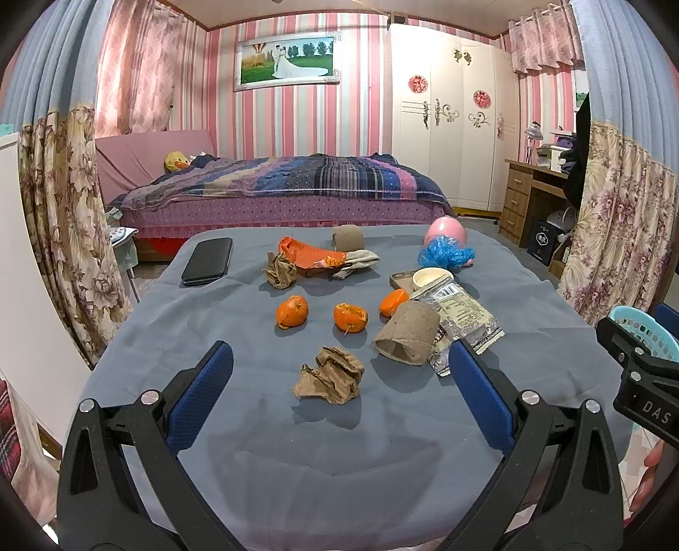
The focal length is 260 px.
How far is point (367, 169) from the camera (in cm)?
137.5
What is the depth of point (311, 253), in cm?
44.3
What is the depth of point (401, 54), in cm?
194.5
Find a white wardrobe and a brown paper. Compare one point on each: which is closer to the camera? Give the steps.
White wardrobe: pixel (458, 142), depth ≈ 235.0 cm
Brown paper: pixel (406, 339), depth ≈ 23.7 cm
Comparison: 23.7 < 235.0
Answer: brown paper
